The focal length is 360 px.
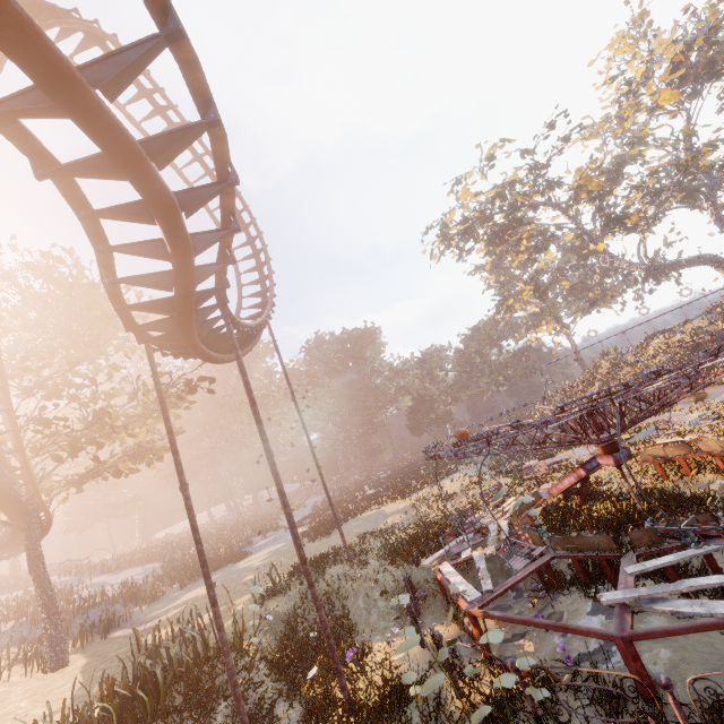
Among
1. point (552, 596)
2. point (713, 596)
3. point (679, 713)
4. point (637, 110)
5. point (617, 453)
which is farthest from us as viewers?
point (637, 110)

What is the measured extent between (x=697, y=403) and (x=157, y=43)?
32.3 metres

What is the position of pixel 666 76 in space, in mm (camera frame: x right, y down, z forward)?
(27950, -26187, 33188)

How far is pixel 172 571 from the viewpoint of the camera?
2819cm

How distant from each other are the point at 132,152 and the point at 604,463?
41.5 feet

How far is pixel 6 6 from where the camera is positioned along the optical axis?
2.59 meters

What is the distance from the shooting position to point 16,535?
20.6 m

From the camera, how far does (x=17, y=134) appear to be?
4.09 m

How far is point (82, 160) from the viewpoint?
4.31 m

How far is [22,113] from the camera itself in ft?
11.6

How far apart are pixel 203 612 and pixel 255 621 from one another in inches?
365

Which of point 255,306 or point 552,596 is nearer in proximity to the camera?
point 552,596

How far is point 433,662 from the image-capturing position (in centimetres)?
816

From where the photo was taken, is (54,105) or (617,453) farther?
(617,453)

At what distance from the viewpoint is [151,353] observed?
9.47m

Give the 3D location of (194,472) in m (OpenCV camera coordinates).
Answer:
(-25.86, 16.98, 55.72)

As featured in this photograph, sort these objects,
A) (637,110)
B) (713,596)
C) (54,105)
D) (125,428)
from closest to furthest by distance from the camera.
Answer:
(54,105)
(713,596)
(125,428)
(637,110)

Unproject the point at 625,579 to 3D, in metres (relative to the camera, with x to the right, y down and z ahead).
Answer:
(4.92, 4.07, 6.77)

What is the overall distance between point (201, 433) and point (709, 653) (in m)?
59.2

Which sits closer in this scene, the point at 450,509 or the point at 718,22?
the point at 450,509

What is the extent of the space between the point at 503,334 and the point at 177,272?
62.8 meters

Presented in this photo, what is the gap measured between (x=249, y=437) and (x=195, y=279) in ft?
181

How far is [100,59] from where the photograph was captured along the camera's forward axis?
3535 millimetres
